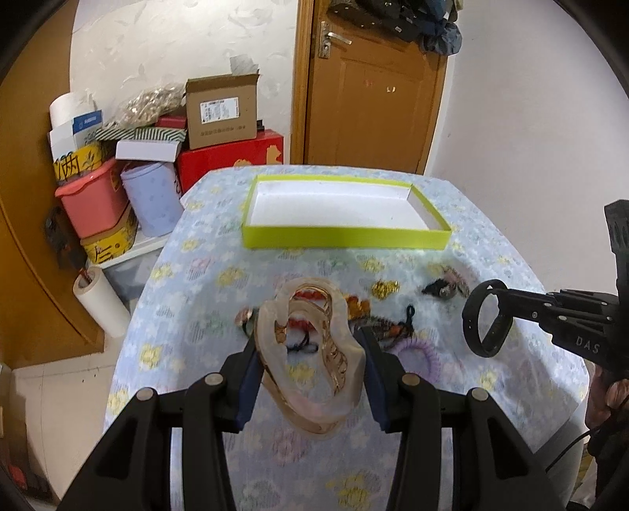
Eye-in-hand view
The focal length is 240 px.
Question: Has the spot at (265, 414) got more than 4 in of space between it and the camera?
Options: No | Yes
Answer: Yes

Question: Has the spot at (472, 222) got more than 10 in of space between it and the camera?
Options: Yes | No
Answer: Yes

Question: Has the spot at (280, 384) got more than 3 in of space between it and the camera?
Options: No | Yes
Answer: Yes

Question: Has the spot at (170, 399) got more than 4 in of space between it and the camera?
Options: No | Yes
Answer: No

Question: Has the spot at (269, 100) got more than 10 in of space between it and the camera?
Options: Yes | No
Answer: Yes

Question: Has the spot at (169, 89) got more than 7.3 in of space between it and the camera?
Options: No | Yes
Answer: Yes

